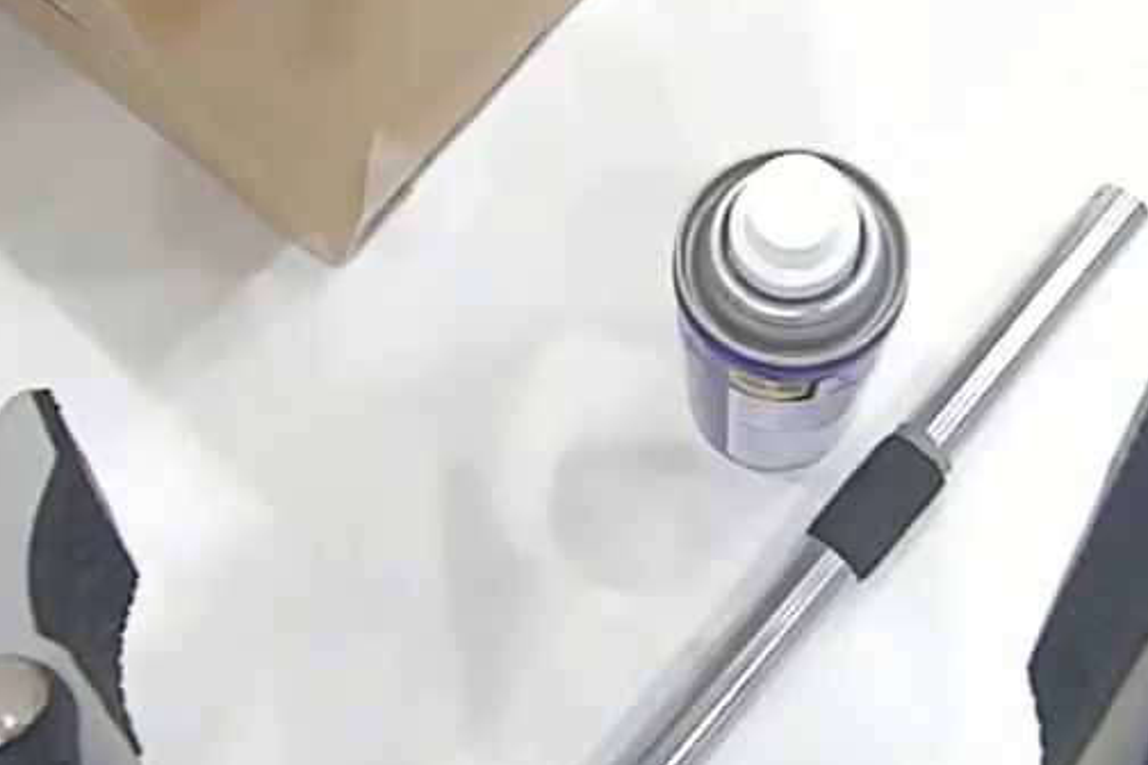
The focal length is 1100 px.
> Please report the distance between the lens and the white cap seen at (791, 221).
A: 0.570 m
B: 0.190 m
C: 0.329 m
B
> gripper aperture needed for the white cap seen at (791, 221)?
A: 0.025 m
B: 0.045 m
A
